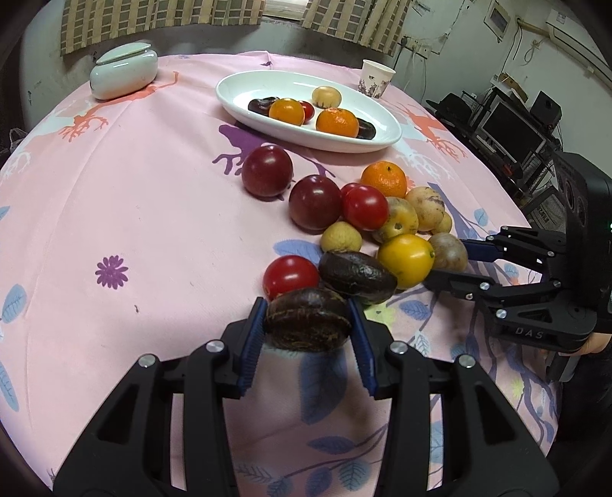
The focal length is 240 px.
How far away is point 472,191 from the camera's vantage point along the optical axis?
0.298 metres

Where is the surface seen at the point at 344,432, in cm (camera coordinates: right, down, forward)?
(2.1, 10.0, 9.3)

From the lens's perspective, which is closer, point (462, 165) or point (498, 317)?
point (498, 317)

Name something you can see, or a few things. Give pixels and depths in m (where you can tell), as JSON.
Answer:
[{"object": "lidded ceramic jar", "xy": [124, 73]}, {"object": "white oval plate", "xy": [245, 88], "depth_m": 0.284}, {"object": "paper cup", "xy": [377, 78], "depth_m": 0.371}, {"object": "dark brown wrinkled fruit", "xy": [308, 325], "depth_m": 0.098}]

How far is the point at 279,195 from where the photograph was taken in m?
0.187

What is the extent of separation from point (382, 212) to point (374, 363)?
0.339 ft

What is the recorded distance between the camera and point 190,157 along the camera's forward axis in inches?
7.36

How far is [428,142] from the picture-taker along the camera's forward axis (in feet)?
1.151

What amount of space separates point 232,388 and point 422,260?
0.128 metres

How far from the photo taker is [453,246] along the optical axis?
0.514ft

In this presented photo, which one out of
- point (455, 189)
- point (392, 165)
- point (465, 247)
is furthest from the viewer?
point (455, 189)

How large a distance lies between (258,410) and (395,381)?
7.2 centimetres

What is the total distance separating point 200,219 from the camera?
154 millimetres

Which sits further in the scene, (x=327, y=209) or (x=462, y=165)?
(x=462, y=165)

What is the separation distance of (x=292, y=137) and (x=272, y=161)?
0.060 meters

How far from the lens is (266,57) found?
0.446 meters

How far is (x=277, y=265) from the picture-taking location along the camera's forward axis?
12.5cm

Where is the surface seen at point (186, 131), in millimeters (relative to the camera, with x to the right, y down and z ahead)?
(-127, -119, 207)
